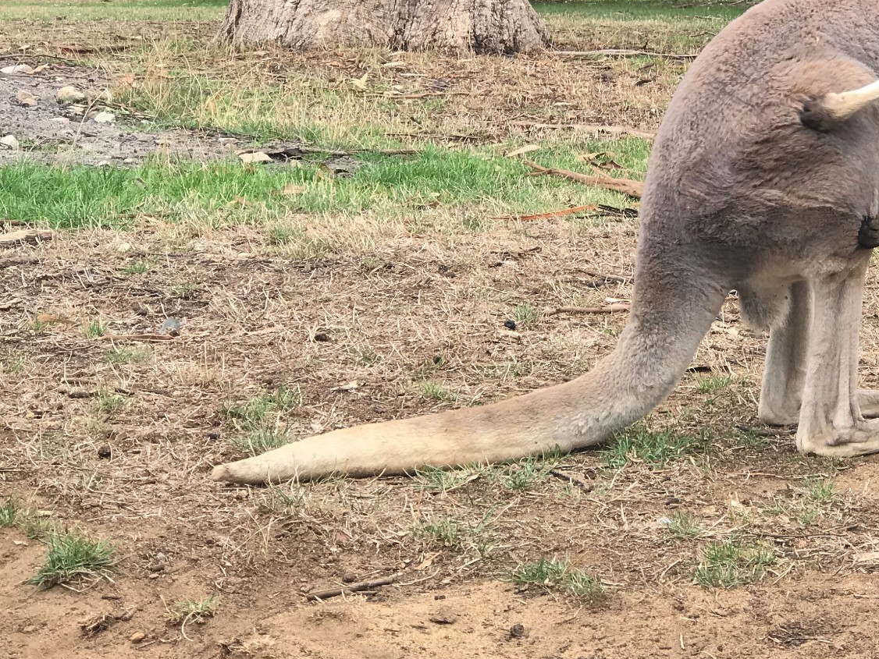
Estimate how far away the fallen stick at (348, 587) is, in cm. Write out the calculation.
Opposite edges: (307, 598), (399, 577)
True size ≈ 16.7 cm
Apparent size = √((399 − 307)² + (598 − 577)²) = 94 px
Focal length ≈ 1560 px
Depth = focal length × true size / apparent size = 1560 × 16.7 / 94 = 277.1 cm
